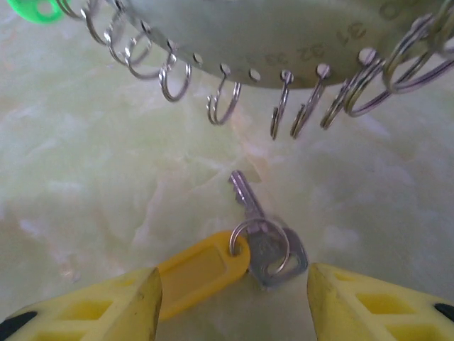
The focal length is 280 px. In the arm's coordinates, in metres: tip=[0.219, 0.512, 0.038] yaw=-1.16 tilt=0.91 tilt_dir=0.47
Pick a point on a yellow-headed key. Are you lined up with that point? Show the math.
Yellow-headed key: pixel (266, 245)
Where the gripper would land if lowered straight down: (237, 283)
Offset right in the image: about 0.013 m
Offset up in the image: about 0.014 m
Image right, in the arm's axes = (cos(yaw), sin(yaw)) = (cos(-1.16), sin(-1.16)) = (0.399, -0.917)
Image up, in the arm's axes = (-sin(yaw), cos(yaw)) = (0.917, 0.399)
Move = offset right * image right + offset up * image up = 0.013 * (0.399, -0.917) + 0.014 * (0.917, 0.399) = (0.018, -0.006) m
Target = tip + move = (0.219, 0.512) + (0.018, -0.006) = (0.237, 0.506) m
Length of the move = sqrt(0.018^2 + (-0.006)^2) = 0.019 m
Lined up (within 0.02 m)? 0.019 < 0.02, so yes
